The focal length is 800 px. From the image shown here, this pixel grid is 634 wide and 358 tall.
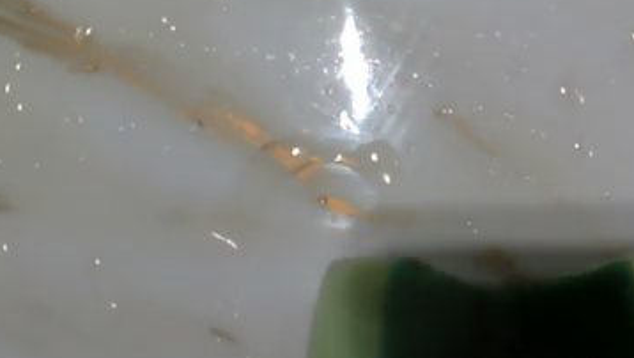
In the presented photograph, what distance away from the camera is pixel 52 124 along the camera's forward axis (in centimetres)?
22.3

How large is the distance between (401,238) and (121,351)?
82 mm

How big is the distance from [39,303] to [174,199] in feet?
0.151

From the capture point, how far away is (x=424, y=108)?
21.8cm

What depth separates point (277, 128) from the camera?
8.66 inches

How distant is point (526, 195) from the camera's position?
21.6 centimetres

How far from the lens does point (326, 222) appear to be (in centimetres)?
22.0

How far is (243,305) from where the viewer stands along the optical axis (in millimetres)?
221

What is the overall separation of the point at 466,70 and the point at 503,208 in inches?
1.55

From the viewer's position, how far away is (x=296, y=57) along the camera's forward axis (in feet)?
0.720

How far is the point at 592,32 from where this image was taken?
0.215 m

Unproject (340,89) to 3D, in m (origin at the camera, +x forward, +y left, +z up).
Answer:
(0.219, -0.007, 0.025)

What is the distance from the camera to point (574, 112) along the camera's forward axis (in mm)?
215

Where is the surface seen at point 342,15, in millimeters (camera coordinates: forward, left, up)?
(218, -7, 45)

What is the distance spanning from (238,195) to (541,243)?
0.276ft

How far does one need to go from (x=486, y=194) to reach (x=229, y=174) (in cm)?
7.1

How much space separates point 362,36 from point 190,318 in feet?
0.296

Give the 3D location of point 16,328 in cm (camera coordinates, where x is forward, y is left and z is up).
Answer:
(22.5, 8.1, -4.1)
